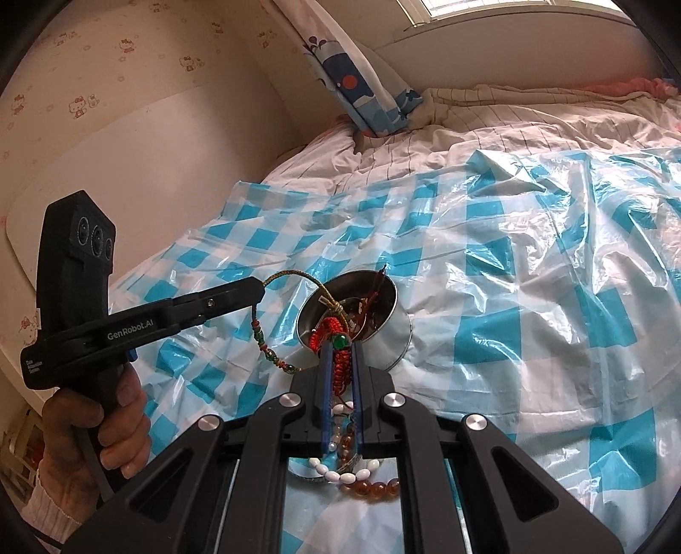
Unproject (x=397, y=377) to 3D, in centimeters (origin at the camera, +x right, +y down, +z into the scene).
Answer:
(4.6, 7.5, 20.4)

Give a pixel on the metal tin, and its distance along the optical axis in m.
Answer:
(392, 337), 0.207 m

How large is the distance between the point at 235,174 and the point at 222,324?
0.76 meters

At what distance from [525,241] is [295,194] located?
21.53 inches

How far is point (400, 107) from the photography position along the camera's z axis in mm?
786

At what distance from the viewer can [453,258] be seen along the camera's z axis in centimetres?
27.8

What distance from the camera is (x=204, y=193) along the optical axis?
81.0 cm

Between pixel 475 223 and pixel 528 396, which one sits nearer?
pixel 528 396

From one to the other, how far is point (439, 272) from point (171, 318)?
0.827 feet

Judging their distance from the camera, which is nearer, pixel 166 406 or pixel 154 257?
pixel 166 406

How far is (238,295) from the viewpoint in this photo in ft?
0.52

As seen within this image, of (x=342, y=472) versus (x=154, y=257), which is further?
(x=154, y=257)

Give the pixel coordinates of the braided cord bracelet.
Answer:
(273, 358)

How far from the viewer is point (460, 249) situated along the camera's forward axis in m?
0.28

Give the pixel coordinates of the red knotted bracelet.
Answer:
(339,367)

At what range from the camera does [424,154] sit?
61.1 centimetres

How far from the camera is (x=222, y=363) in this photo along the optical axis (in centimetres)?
31.1

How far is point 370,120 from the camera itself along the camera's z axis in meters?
0.79

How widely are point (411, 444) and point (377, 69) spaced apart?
111.9cm

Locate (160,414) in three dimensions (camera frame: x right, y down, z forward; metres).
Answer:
(-0.239, 0.168, 0.253)
